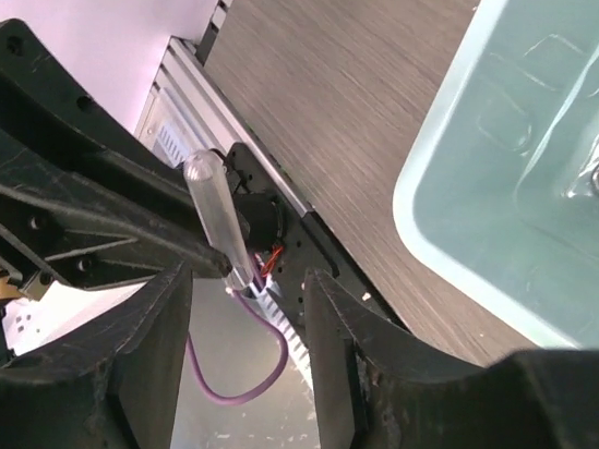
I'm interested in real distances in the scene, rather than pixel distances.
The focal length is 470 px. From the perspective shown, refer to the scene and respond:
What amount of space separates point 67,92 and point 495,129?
0.664 ft

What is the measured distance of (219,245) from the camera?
0.175 metres

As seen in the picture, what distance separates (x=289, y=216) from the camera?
0.485m

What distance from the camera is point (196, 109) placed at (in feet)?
1.964

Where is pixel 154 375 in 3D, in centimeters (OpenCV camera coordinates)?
(-2.9, 3.0, 9.1)

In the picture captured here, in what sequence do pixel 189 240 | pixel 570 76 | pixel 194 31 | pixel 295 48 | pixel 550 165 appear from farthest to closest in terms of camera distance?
1. pixel 194 31
2. pixel 295 48
3. pixel 550 165
4. pixel 570 76
5. pixel 189 240

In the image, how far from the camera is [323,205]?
0.464m

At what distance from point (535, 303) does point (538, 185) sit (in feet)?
0.417

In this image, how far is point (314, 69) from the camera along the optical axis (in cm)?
46.0

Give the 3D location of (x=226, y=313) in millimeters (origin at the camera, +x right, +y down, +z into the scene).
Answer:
(-91, 109, 575)

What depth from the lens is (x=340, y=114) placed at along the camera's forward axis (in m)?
0.443

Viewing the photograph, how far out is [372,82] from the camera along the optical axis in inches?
16.40

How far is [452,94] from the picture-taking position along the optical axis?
215 millimetres

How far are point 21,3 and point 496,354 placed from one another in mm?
581

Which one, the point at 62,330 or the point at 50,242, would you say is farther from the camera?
the point at 62,330

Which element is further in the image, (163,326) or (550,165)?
(550,165)

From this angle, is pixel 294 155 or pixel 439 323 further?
pixel 294 155

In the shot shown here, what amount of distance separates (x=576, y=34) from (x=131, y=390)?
266 mm

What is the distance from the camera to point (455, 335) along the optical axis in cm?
37.9

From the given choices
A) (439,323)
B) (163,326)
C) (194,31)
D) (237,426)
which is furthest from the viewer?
(194,31)

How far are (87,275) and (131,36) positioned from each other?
49.6 centimetres

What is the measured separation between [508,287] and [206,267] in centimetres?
12.9

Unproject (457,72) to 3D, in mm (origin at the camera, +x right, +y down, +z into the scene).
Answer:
(69, -67, 212)
